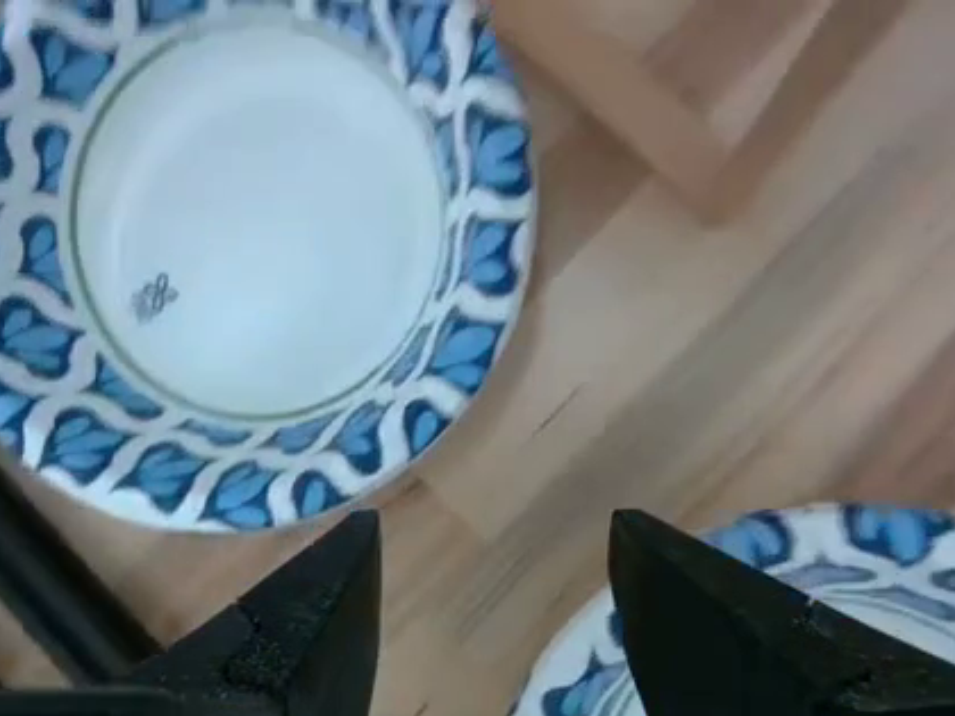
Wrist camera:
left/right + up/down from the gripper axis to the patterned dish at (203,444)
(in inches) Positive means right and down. (-3.2, 1.2)
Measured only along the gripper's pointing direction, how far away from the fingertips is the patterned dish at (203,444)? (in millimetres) 116
